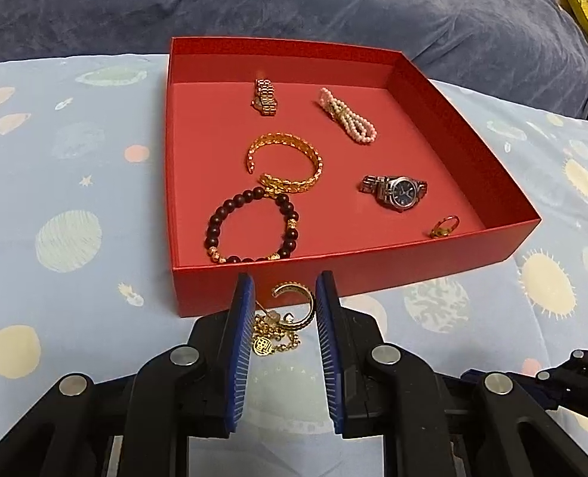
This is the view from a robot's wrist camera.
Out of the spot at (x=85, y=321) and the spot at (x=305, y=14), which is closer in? The spot at (x=85, y=321).
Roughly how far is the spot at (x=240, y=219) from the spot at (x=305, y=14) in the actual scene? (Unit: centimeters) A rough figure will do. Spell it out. Sixty-eight centimetres.
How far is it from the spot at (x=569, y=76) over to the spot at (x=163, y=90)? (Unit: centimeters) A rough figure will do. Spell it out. One hundred twenty-two centimetres.
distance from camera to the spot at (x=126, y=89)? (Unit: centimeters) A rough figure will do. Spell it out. Thirty centimetres.
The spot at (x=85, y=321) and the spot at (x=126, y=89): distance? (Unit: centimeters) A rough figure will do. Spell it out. Twenty-three centimetres.
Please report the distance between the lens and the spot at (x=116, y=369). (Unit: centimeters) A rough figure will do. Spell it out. Sixteen centimetres.
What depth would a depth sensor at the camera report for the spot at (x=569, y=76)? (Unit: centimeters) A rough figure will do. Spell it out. Eighty-six centimetres.
